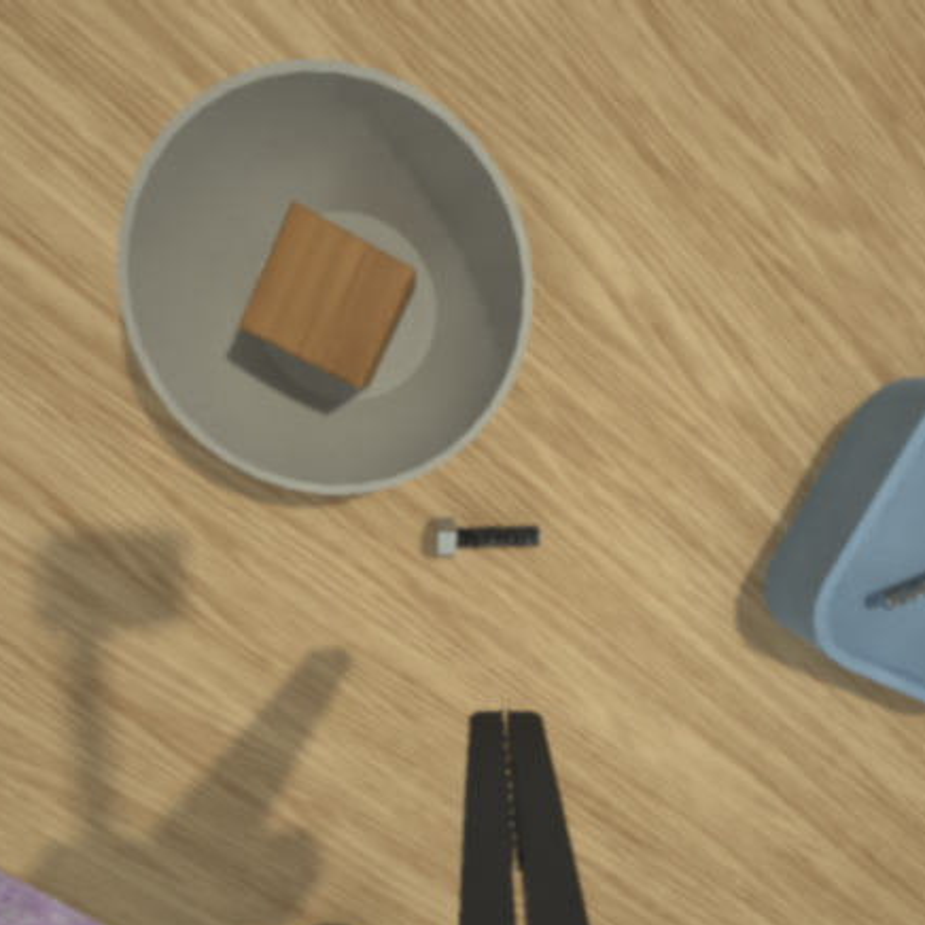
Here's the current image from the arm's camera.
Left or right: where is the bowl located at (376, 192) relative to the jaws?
Left, that's it.

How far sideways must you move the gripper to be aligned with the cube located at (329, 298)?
Maybe 4.9 centimeters to the left.

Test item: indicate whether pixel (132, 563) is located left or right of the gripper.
Going by the photo, left.

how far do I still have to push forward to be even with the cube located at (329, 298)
Roughly 10.5 centimeters.

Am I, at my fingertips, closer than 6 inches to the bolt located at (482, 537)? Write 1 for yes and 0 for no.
1

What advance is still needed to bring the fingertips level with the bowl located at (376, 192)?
15.4 centimeters forward.

